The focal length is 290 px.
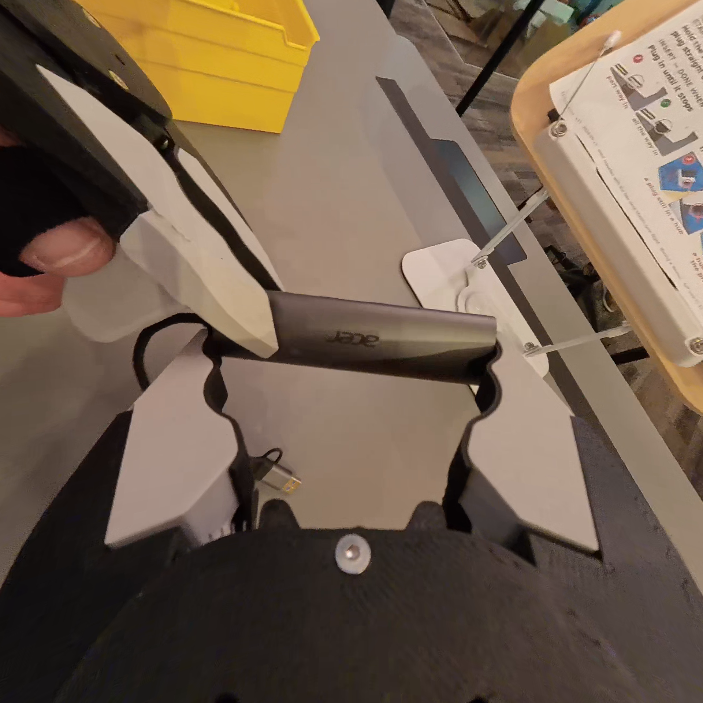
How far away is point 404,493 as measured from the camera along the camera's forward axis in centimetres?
26.5

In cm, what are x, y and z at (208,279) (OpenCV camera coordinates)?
(-4.4, -2.2, 9.0)

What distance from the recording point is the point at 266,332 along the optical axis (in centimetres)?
10.6

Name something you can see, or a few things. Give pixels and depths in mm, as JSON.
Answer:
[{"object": "grey table", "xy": [342, 213], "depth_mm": 354}]

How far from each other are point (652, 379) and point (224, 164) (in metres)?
2.87

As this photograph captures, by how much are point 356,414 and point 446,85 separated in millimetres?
2971

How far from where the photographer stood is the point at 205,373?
0.10 m

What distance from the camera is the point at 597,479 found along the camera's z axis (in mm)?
66

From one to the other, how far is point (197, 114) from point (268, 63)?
8.7 cm

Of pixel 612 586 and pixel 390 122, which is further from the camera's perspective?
pixel 390 122

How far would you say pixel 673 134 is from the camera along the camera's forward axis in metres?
0.22

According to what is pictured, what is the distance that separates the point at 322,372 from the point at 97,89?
0.698ft

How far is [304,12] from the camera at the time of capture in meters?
0.27

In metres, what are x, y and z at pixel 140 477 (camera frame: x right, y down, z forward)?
(-0.047, 0.028, 0.065)

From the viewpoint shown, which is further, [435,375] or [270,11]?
[270,11]

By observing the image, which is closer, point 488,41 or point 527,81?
point 527,81

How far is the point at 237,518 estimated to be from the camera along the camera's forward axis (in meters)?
0.20

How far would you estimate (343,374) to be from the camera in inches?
11.05
